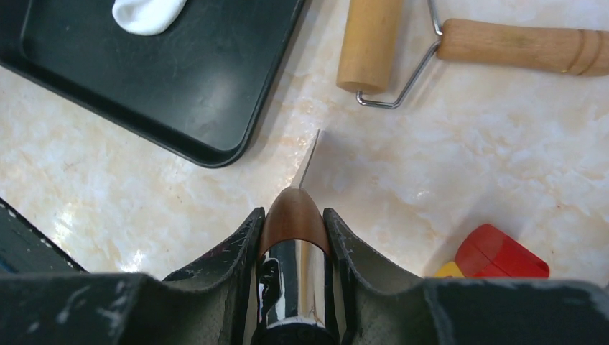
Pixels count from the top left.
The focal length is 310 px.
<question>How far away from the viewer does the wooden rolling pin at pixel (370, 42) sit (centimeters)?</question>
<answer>22.4cm.</answer>
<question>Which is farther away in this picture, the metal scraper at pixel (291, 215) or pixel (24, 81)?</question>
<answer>Pixel (24, 81).</answer>
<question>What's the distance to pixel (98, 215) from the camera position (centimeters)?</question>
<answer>34.6cm.</answer>
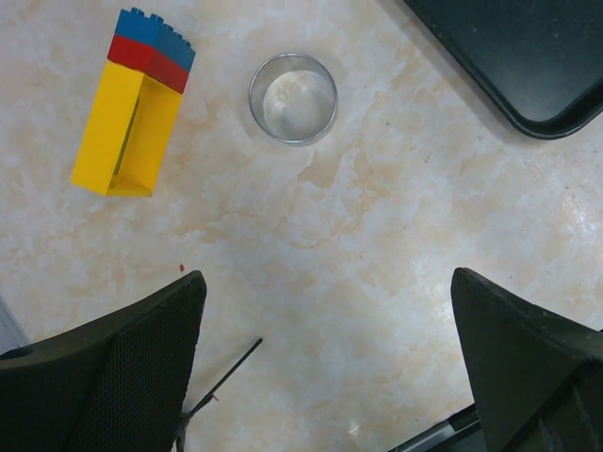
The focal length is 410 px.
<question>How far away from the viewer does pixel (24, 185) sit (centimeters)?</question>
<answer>39.9cm.</answer>
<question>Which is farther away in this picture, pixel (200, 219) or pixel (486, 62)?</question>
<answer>Pixel (200, 219).</answer>
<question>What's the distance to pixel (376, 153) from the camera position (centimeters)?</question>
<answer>34.3cm.</answer>
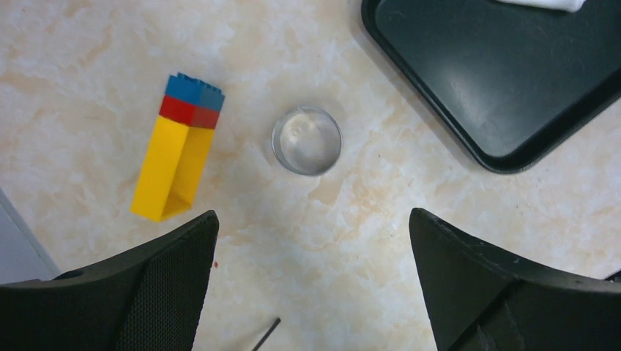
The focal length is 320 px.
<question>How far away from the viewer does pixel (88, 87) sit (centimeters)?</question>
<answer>35.5cm.</answer>
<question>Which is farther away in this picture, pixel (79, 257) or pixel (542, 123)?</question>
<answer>Pixel (79, 257).</answer>
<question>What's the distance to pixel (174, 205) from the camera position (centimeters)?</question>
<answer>33.0cm.</answer>
